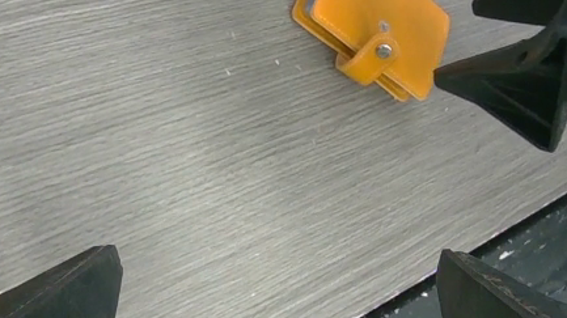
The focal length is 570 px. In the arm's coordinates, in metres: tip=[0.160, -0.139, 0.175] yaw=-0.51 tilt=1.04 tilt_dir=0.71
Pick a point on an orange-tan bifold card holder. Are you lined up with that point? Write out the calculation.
Orange-tan bifold card holder: at (365, 9)
Spot straight below the gripper: (116, 243)
Gap right in the picture ≈ 0.146 m
Gap up in the picture ≈ 0.145 m
Picture right, in the arm's axes = (cos(yaw), sin(yaw)) = (cos(-0.51), sin(-0.51)) = (0.873, -0.488)
Picture up, in the arm's axes = (-sin(yaw), cos(yaw)) = (0.488, 0.873)
Move = gap right × picture right + gap up × picture up = 0.146 × (0.873, -0.488) + 0.145 × (0.488, 0.873) = (0.198, 0.055) m
New position = tip + move = (0.160, -0.139) + (0.198, 0.055) = (0.358, -0.084) m
Distance to move = √(0.198² + 0.055²) = 0.205 m
Lined up (within 0.02 m)? 0.205 ≥ 0.02, so no
